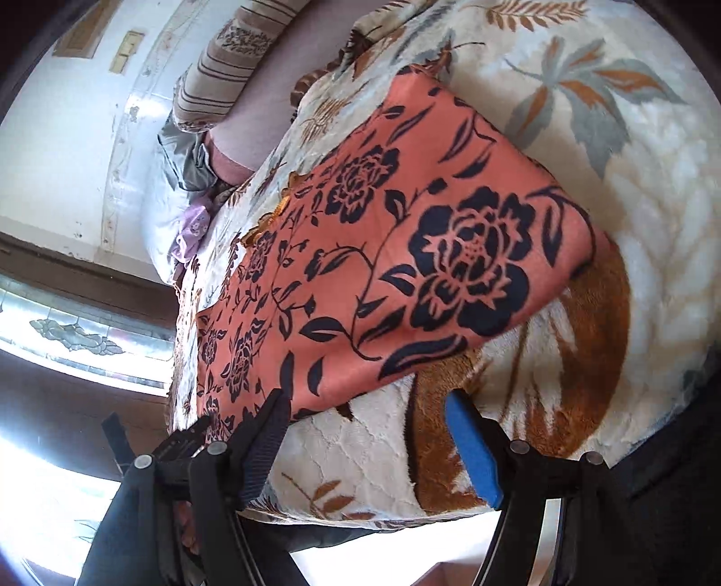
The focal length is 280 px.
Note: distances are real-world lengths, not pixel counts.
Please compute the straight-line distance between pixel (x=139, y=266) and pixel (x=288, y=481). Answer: 149.2 centimetres
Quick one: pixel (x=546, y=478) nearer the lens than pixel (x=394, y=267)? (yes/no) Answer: yes
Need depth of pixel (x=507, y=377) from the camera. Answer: 11.1 centimetres
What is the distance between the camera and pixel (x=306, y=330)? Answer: 17.7 centimetres
